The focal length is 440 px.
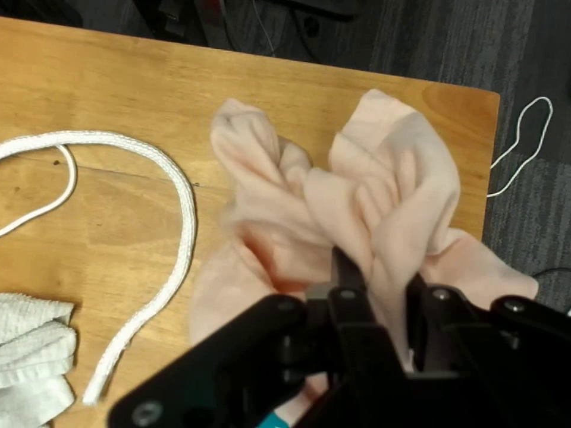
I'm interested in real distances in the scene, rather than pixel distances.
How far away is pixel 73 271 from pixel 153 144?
15.3cm

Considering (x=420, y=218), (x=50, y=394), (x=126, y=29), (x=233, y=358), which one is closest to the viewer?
(x=233, y=358)

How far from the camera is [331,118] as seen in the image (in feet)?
1.492

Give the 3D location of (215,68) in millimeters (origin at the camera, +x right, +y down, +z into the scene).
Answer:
(-73, -152, 458)

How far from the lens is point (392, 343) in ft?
0.318

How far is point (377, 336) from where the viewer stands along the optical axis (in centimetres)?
9.9

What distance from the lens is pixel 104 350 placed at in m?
0.441

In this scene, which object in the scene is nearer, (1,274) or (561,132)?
(1,274)

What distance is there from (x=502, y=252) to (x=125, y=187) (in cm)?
132.9

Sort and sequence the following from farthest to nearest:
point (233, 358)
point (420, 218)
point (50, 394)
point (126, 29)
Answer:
point (126, 29)
point (50, 394)
point (420, 218)
point (233, 358)

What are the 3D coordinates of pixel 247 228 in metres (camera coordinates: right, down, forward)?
(-0.016, 0.006, 0.180)

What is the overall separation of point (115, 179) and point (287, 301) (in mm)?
378

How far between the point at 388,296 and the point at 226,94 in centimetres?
35.8

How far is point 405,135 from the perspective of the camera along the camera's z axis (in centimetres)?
17.4

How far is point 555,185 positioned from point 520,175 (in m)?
0.125

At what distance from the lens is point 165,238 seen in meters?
0.448

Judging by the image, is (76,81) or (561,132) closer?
(76,81)

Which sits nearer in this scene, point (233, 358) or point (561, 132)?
point (233, 358)

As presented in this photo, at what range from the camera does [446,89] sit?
1.502 feet

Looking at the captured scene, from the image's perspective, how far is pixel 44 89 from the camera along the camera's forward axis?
457 millimetres

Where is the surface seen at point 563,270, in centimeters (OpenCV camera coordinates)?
(91.9, 18.8, 143.0)

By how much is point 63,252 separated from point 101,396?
150 mm

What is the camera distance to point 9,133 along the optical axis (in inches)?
17.88
